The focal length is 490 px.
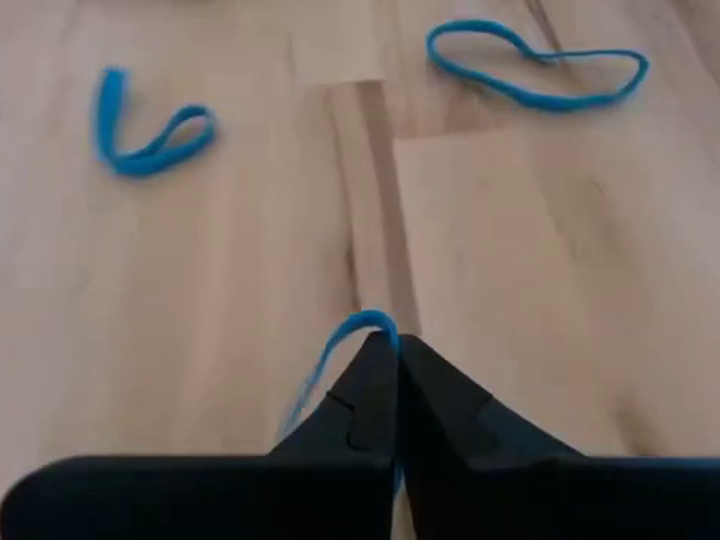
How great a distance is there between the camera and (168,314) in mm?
144

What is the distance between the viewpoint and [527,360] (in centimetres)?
13.2

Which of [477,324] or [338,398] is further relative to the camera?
[477,324]

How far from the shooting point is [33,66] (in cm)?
20.1

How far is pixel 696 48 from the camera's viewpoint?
0.599ft

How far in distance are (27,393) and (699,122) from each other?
230mm

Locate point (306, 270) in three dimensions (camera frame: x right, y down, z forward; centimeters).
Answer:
(-1.6, 0.0, 14.9)

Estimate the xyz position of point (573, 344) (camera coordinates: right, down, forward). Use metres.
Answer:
(0.059, 0.020, 0.134)

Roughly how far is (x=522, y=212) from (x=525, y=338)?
0.138ft

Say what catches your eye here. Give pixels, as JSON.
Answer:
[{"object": "blue rubber band", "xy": [368, 318]}]

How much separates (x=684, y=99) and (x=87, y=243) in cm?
21.1

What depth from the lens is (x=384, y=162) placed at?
6.56 inches

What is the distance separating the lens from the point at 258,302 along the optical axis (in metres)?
0.145

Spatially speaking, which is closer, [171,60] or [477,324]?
[477,324]

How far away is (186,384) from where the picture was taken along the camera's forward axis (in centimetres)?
13.4

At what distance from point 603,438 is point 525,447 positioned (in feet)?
0.254

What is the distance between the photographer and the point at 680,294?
139mm

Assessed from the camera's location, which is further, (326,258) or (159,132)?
(159,132)
